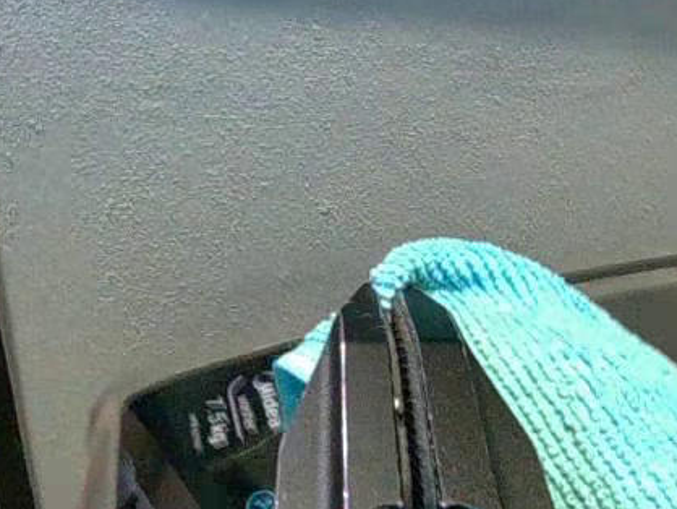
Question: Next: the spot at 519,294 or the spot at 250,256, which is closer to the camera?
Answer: The spot at 519,294.

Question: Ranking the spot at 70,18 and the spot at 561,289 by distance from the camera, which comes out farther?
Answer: The spot at 70,18.

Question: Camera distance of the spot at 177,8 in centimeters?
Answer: 35.1 cm.

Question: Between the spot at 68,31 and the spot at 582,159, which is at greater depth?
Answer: The spot at 582,159.

